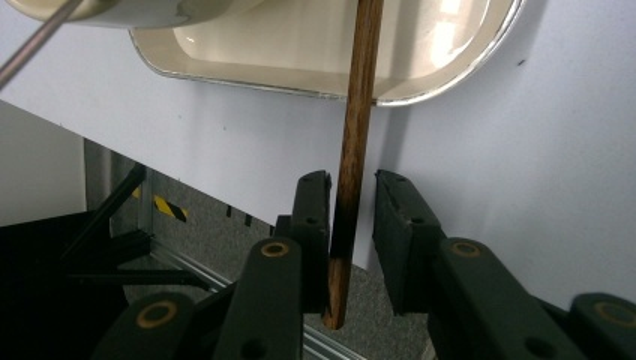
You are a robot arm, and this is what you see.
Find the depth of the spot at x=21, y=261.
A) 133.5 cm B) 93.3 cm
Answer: B) 93.3 cm
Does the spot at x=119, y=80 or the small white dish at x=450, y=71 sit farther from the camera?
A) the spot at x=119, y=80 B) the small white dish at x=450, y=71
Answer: A) the spot at x=119, y=80
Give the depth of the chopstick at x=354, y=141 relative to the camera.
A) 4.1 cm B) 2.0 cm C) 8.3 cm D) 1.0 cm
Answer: C) 8.3 cm
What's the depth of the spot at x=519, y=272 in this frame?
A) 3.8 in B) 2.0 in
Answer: A) 3.8 in
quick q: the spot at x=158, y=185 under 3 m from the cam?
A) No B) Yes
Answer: B) Yes
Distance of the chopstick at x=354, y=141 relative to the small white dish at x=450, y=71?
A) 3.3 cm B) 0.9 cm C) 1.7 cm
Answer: A) 3.3 cm
